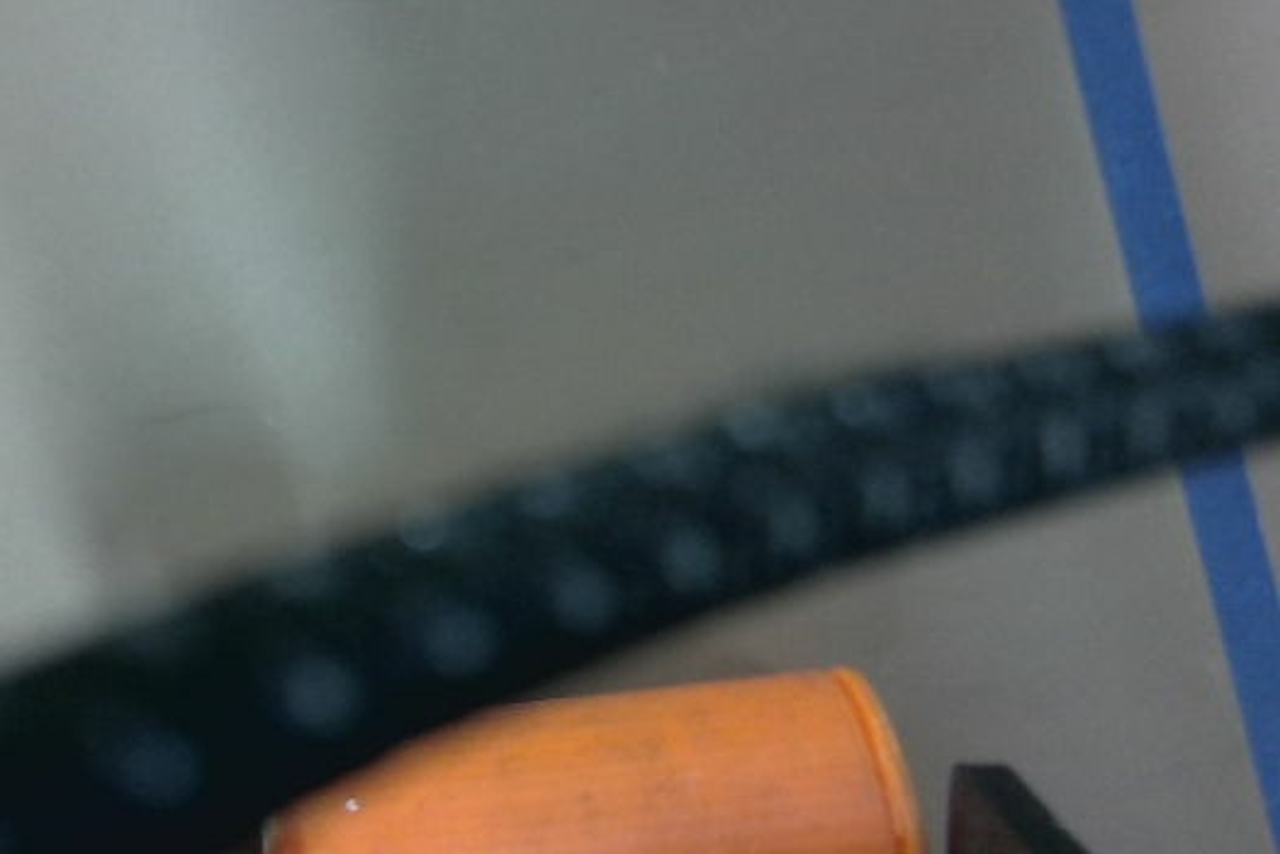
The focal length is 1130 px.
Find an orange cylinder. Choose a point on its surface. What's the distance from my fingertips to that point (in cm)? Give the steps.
Where the fingertips would meet: at (595, 796), depth ≈ 16.0 cm
Orange cylinder: at (704, 826), depth ≈ 13.8 cm
Ahead = object depth − fingertip depth = 13.8 − 16.0 = -2.2 cm
Right of the fingertips ≈ 1.2 cm
Down from the fingertips ≈ -0.4 cm
Distance = √(ahead² + right² + down²) = √((-2.2)² + 1.2² + (-0.4)²) = 2.5 cm
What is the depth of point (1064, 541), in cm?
17.3
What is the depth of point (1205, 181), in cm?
16.4
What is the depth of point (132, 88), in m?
0.162
